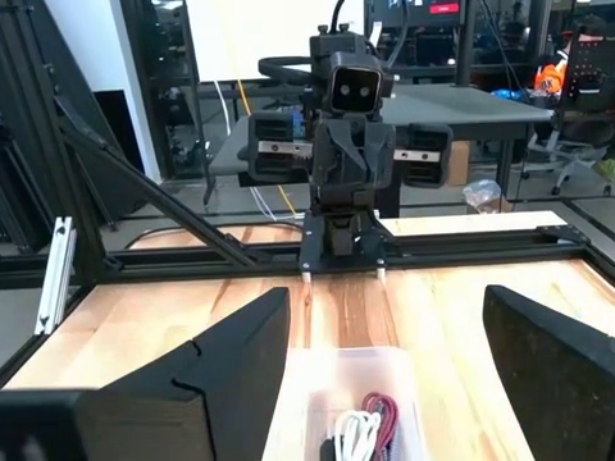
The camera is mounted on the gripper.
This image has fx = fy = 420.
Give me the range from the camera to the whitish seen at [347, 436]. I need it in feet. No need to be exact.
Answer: 1
